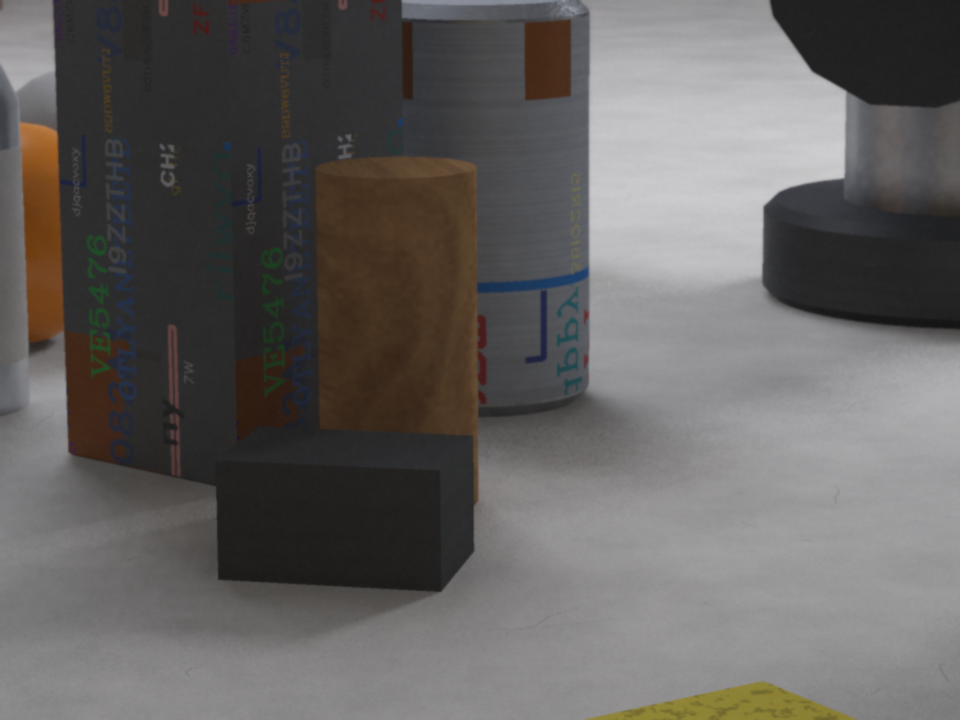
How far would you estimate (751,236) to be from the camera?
1201 mm

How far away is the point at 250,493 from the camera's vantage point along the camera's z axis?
2.280 ft

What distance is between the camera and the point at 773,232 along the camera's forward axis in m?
1.05

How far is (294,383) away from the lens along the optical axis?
79.7 centimetres

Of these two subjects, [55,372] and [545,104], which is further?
[55,372]

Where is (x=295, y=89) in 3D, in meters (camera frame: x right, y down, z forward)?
(-0.049, -0.072, 0.782)

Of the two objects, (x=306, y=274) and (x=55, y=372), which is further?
(x=55, y=372)

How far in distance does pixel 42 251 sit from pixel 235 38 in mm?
207

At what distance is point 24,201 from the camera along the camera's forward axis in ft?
3.11

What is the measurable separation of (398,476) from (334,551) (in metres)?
0.03

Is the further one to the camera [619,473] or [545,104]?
[545,104]

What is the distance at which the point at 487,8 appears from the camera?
848 mm

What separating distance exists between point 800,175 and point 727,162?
0.06 meters

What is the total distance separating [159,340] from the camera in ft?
2.61

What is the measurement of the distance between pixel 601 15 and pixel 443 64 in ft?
4.62

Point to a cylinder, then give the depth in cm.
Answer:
[398, 296], 74.4 cm

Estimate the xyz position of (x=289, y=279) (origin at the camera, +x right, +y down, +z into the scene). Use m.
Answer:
(-0.051, -0.022, 0.790)

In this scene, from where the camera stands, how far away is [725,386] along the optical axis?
2.999 ft
